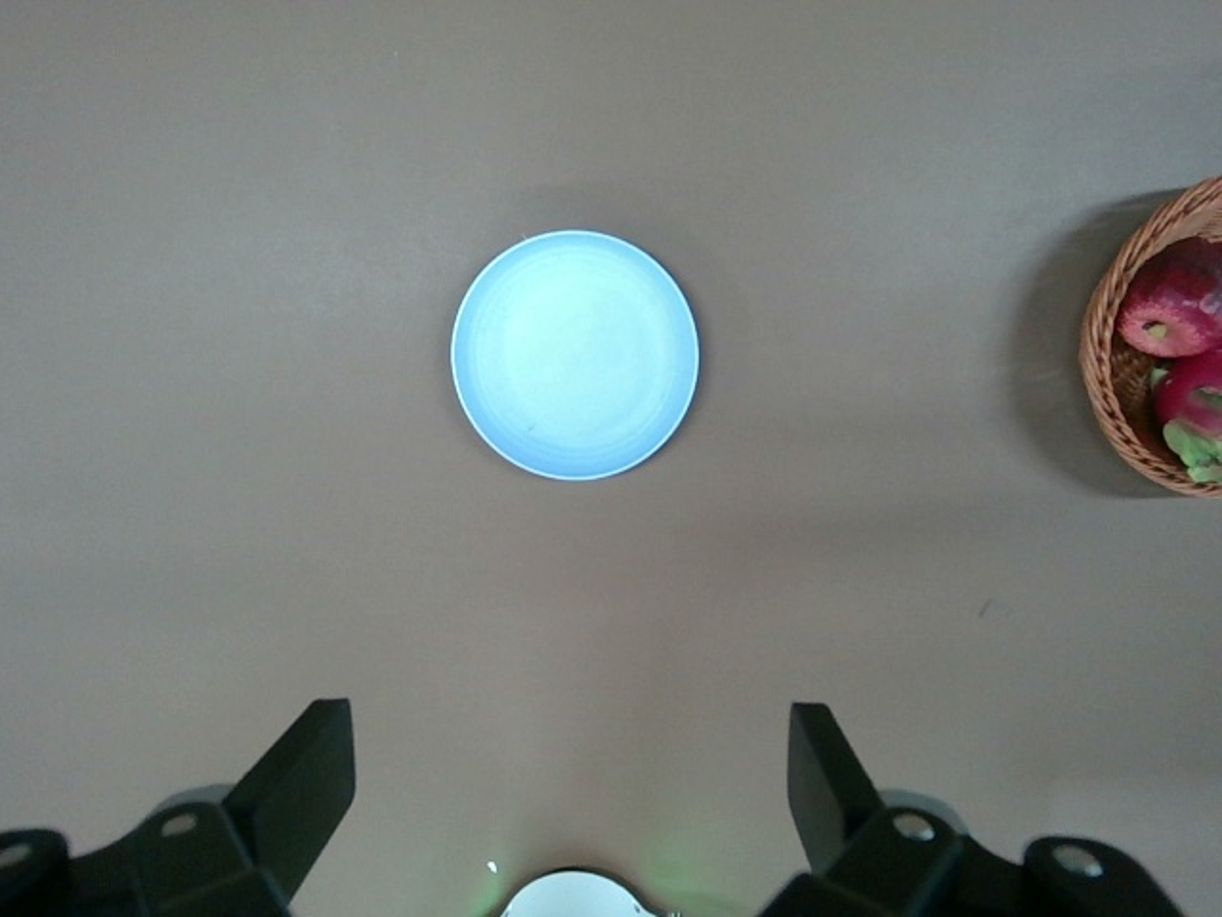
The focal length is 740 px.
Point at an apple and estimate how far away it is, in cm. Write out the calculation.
Pixel: (1167, 312)
Opposite edges: (1168, 245), (1168, 358)
Size in the image = 358 - 245 = 113 px
Physical size ≈ 8.0 cm
Distance from the camera = focal length * physical size / size in the image = 740 * 8.0 / 113 = 52.4 cm
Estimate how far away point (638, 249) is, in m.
0.57
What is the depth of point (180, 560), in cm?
65.1
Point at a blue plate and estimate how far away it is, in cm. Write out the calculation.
Pixel: (575, 352)
Opposite edges: (451, 356), (699, 356)
Size in the image = 699 - 451 = 248 px
Physical size ≈ 19.9 cm
Distance from the camera = focal length * physical size / size in the image = 740 * 19.9 / 248 = 59.4 cm
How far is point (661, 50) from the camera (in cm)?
56.9
